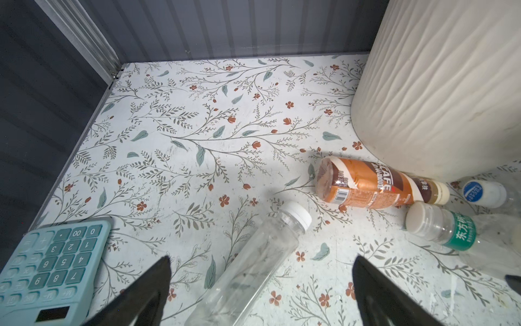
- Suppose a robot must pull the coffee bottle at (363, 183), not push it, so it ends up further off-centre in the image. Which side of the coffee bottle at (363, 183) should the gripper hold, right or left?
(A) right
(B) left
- A
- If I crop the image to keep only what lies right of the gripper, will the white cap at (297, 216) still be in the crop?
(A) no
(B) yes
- B
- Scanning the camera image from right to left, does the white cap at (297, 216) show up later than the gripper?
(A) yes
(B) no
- B
